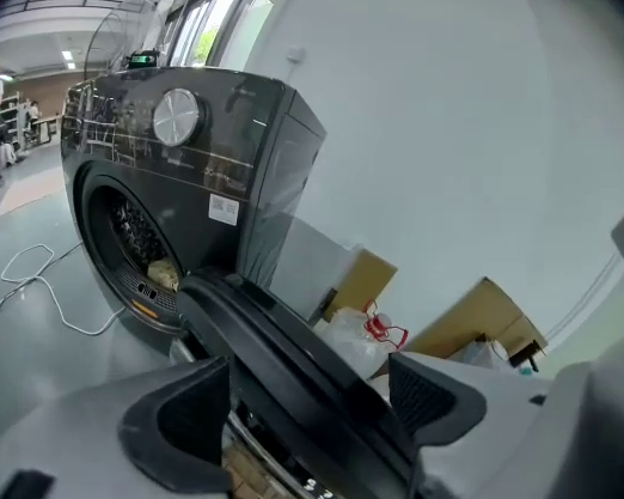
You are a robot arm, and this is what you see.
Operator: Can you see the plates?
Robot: no
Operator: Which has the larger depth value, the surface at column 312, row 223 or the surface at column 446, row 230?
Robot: the surface at column 312, row 223
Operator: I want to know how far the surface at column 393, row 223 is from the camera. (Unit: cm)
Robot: 79.1 cm
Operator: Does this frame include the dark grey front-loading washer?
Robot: yes
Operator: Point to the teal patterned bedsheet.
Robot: This image doesn't seem to have a teal patterned bedsheet in it.
